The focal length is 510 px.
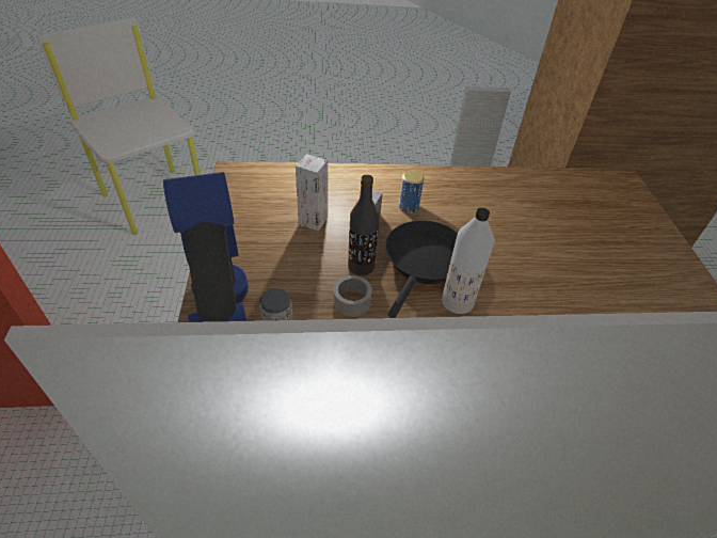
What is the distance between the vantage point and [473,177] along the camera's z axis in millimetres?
1753

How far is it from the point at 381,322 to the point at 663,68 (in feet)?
5.138

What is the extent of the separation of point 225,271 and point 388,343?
511mm

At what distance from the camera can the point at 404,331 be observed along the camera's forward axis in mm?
644

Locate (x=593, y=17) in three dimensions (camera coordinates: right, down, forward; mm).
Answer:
(801, -856, 1687)

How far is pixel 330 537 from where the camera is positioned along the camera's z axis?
122.4cm

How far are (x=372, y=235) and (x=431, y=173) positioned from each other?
0.558 meters

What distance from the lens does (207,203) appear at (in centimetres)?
98.4

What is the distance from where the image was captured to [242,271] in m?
1.349

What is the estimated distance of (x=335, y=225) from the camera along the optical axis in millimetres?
1544

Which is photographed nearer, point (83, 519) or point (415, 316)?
point (415, 316)

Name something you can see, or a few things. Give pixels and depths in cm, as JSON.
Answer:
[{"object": "bottle", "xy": [363, 231], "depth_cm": 128.6}, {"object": "can", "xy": [411, 191], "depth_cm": 153.6}, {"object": "pan", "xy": [419, 254], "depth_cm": 146.8}]

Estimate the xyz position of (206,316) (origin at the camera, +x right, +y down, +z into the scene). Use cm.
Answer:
(-31.3, 9.8, 106.6)

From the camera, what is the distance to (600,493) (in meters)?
1.139

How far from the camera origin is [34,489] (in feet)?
5.775

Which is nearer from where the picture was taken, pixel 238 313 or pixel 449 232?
pixel 238 313

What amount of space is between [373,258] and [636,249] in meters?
0.836
